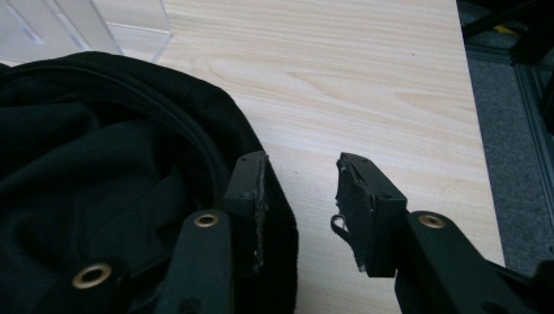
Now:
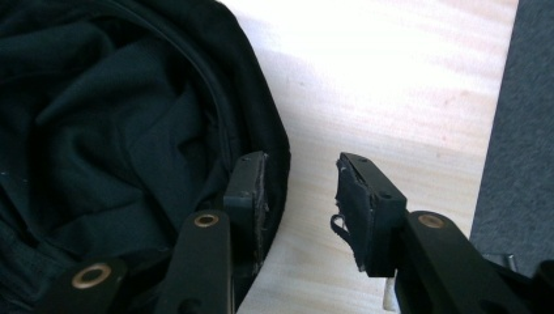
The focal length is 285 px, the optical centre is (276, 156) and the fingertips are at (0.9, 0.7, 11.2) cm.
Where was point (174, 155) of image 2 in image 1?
[149, 241]
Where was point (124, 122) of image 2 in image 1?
[91, 207]
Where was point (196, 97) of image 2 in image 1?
[183, 180]
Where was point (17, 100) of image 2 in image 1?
out of view
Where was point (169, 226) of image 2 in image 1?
out of view
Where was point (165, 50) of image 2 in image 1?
[156, 130]
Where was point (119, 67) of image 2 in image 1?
[103, 141]
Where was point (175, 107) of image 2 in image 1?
[158, 189]
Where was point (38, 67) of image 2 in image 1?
[3, 141]
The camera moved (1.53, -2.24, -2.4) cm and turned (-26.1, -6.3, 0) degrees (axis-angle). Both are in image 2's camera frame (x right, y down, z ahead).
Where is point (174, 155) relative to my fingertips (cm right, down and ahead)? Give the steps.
Same point in image 1: (149, 241)
Lens distortion: small
Corrected for the turn = (149, 241) rotated by (26.1, 6.3, 0) degrees = (188, 108)
Disparity in y = 108 - 155 = -47 px
Pixels from centre = 108 - 156 = -48 px
Depth = (focal length * move down - pixels from centre * move ahead) / disparity = (285 * (-2.24) - (-48) * (-2.4)) / (-47) = (-638.4 - 115.2) / (-47) = -753.6 / (-47) = 16.0 cm
Right of the camera = (x - centre x) * depth / focal length = (174 - 276) * 16.0 / 285 = -5.7 cm
Down from the camera = (y - centre y) * depth / focal length = (155 - 156) * 16.0 / 285 = -0.1 cm
From the fingertips = (right, down, depth) - fingertips = (-5.7, -0.1, 16.0) - (0.9, 0.7, 11.2) = (-6.6, -0.8, 4.8) cm
Between the fingers? no
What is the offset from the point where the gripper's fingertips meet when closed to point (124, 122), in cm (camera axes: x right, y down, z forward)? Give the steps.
Same point in image 1: (91, 207)
Lens distortion: small
Corrected for the turn = (91, 207) rotated by (26.1, 6.3, 0) degrees = (129, 75)
Disparity in y = 75 - 122 = -47 px
Pixels from centre = 75 - 156 = -81 px
Depth = (focal length * move down - pixels from centre * move ahead) / disparity = (285 * (-2.24) - (-81) * (-2.4)) / (-47) = (-638.4 - 194.4) / (-47) = -832.8 / (-47) = 17.7 cm
Right of the camera = (x - centre x) * depth / focal length = (124 - 276) * 17.7 / 285 = -9.4 cm
Down from the camera = (y - centre y) * depth / focal length = (122 - 156) * 17.7 / 285 = -2.1 cm
From the fingertips = (right, down, depth) - fingertips = (-9.4, -2.1, 17.7) - (0.9, 0.7, 11.2) = (-10.3, -2.8, 6.5) cm
Between the fingers? no
